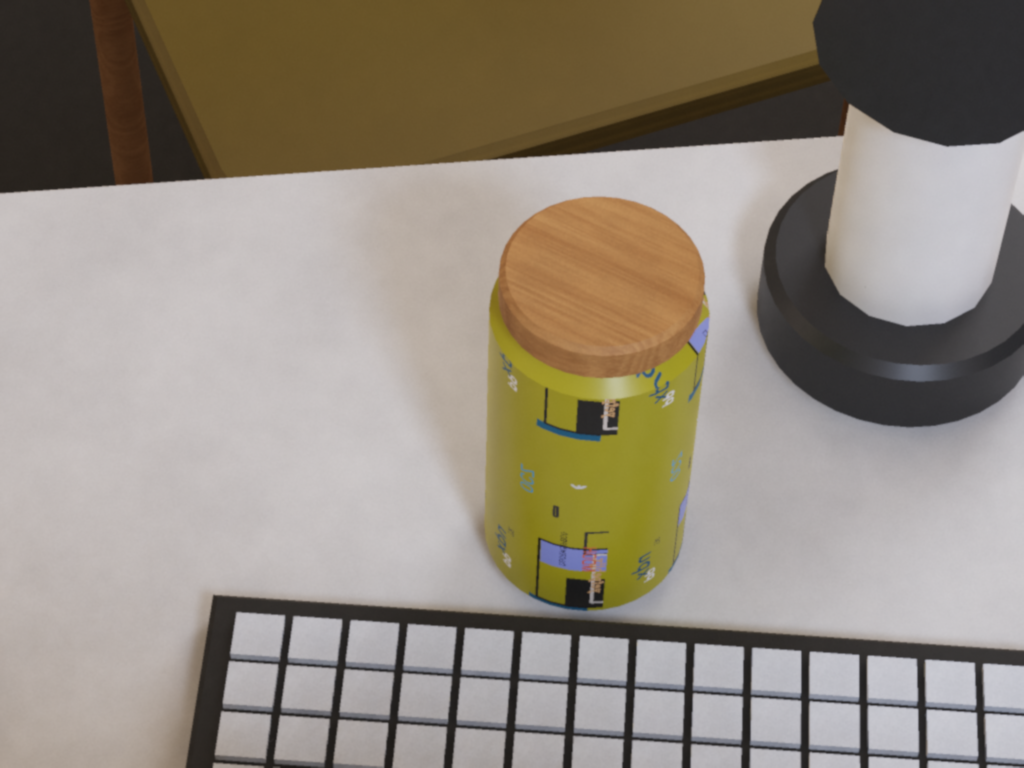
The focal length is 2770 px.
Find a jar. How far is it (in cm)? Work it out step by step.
Position in the image: (593, 401)
Edge pixels: (487, 395), (698, 411)
Size in the image = sqrt((698 - 487)^2 + (411 - 395)^2) = 212 px
Real size ≈ 6.7 cm
Distance from the camera = focal length * real size / size in the image = 2770 * 6.7 / 212 = 87.5 cm
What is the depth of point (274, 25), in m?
1.624
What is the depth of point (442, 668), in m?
0.907
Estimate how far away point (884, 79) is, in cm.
86.7
